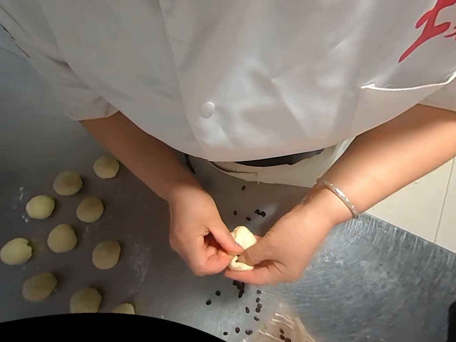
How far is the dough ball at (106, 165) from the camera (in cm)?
52.4
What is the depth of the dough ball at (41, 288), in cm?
45.7
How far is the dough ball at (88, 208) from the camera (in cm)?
49.8
